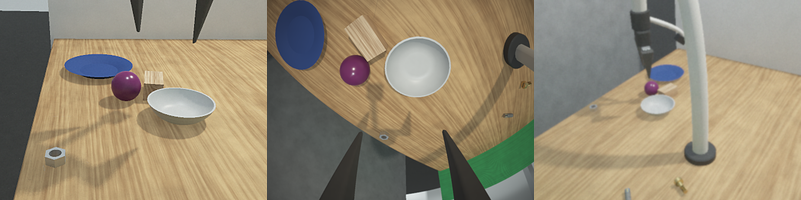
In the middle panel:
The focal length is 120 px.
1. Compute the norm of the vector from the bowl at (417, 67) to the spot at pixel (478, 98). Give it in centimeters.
19.1
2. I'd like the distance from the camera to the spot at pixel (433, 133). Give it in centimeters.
36.8
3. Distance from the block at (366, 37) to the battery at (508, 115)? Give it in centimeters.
46.4
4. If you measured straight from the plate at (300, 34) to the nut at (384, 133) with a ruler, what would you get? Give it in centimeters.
33.7
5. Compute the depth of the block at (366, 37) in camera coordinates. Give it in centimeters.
16.9
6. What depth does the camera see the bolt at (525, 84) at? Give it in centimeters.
22.6
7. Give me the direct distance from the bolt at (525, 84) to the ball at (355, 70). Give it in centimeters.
43.3
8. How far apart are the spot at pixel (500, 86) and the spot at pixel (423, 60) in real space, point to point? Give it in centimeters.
23.3
